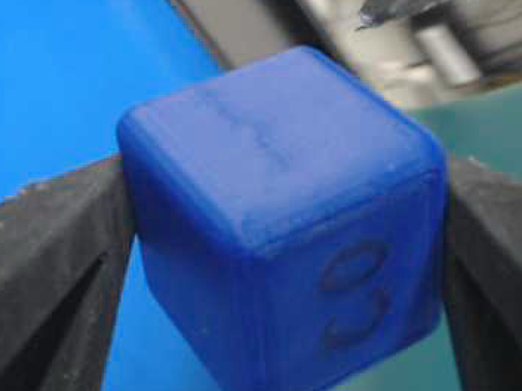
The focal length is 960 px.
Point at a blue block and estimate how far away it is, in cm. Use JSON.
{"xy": [291, 194], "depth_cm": 12.9}
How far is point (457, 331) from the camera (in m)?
0.131
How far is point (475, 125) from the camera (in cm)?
84.6
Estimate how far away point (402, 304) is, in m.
0.145
